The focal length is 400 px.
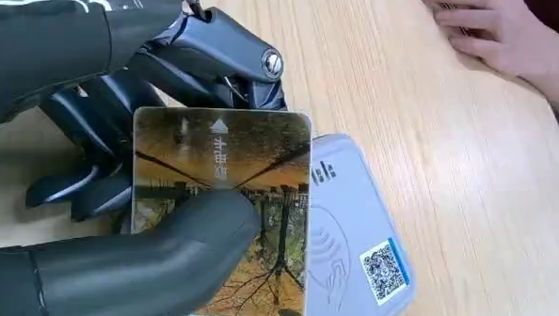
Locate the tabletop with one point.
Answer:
[364, 56]

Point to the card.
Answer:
[279, 262]

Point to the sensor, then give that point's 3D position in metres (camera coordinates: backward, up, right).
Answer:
(350, 255), at (-0.167, -0.040, 0.029)

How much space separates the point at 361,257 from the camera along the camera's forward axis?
0.17 metres

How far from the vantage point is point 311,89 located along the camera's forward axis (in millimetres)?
233

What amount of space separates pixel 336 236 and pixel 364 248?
0.02 meters

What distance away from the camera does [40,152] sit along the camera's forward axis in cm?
13.9

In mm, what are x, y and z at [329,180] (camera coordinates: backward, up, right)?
(-175, -10, 21)

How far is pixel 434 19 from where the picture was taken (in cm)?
36.1

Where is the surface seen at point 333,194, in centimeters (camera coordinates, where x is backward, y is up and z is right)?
(-17.4, -1.5, 2.2)

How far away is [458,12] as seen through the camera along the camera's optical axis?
348mm

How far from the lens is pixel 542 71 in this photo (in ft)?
1.28

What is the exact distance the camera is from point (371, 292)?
0.17 m

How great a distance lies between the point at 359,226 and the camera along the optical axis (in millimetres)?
177
